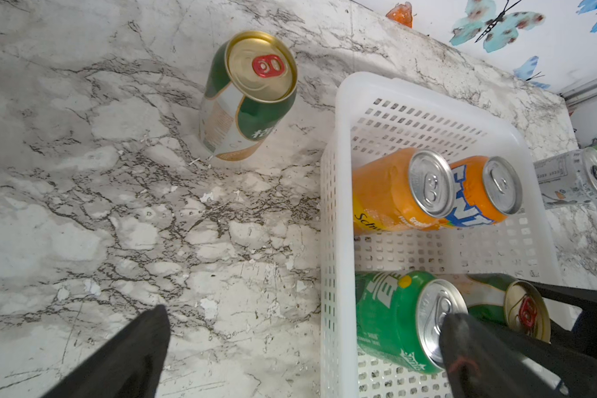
L/R offset to the basket at x=391, y=114 ... Right 3.5 inches
the bright green can at x=403, y=302 horizontal side vs hand ... Right
claw tip to the orange can at x=403, y=190 distance ... 6.0 inches
